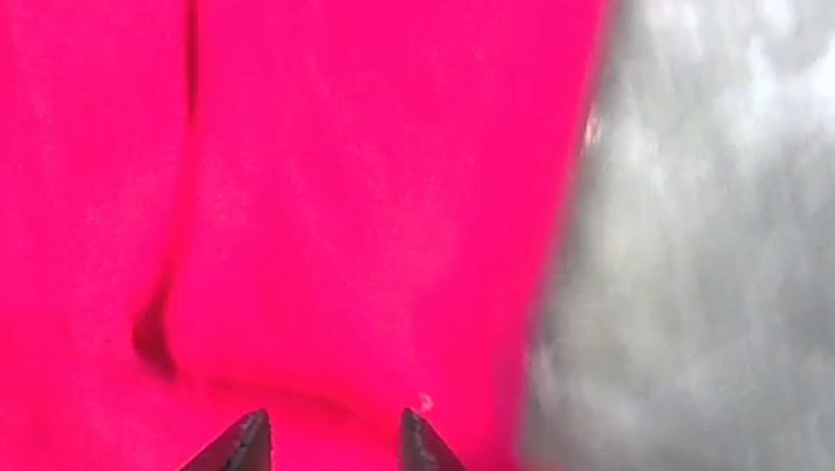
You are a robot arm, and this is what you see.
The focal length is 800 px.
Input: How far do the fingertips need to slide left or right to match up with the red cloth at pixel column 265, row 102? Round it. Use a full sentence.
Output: With respect to the gripper tips, the lateral displacement of the red cloth at pixel column 265, row 102 is 2cm to the left.
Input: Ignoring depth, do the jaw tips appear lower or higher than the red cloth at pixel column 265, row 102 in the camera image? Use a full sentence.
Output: The jaw tips are lower in the camera image.
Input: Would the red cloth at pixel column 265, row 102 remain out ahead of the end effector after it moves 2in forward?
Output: yep
